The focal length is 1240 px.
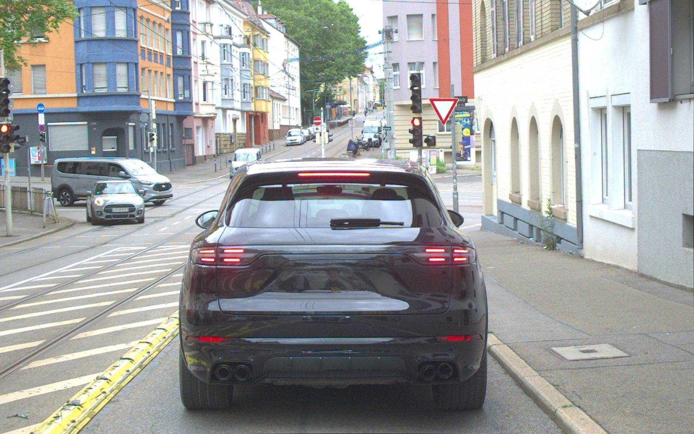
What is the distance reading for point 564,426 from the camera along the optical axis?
25.2 feet

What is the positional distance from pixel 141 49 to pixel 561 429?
69.5 m

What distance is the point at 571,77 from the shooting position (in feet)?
74.1

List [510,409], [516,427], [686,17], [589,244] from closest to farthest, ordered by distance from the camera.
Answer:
[516,427] → [510,409] → [686,17] → [589,244]

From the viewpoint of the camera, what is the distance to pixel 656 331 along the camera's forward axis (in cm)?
1132

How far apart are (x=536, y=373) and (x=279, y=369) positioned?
2.87 m

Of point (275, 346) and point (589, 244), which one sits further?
point (589, 244)

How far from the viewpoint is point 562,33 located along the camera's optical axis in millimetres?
23022

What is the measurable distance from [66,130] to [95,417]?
69965mm

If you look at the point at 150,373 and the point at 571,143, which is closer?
the point at 150,373

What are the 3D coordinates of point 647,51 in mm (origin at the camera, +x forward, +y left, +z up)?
(16673, -4070, 2154)

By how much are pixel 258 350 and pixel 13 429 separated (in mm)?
1707

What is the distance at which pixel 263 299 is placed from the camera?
725cm

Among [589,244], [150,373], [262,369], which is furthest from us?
[589,244]

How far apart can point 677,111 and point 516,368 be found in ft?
20.7

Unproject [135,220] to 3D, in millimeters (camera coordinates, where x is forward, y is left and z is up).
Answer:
(41905, 7074, -245)

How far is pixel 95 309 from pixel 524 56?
1524 cm

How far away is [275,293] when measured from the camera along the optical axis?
7.26 meters

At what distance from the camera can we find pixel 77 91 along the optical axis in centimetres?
7547

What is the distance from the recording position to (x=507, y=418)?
761 centimetres

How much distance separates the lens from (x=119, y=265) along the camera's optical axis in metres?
23.3

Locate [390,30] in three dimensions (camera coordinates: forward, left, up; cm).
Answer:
(7297, -270, 1063)

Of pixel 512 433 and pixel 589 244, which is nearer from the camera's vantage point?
pixel 512 433
